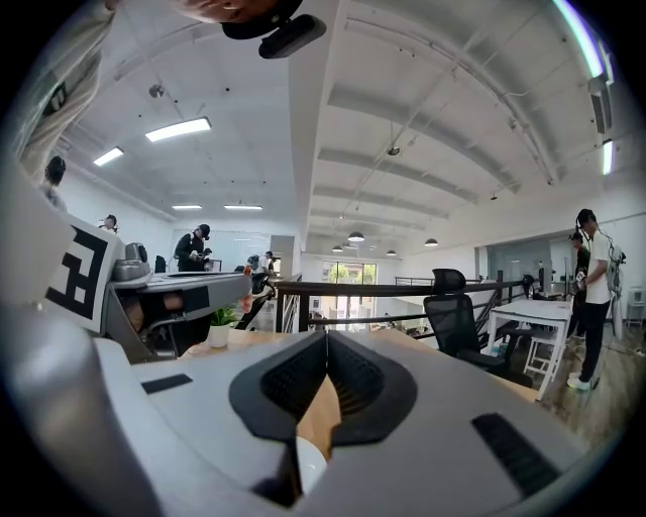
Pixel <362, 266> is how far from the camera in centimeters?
622
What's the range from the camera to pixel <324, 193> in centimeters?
451
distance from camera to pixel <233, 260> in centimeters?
514
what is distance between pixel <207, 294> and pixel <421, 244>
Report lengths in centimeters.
762
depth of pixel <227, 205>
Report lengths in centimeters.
409
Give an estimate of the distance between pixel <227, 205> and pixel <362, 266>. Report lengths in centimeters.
540
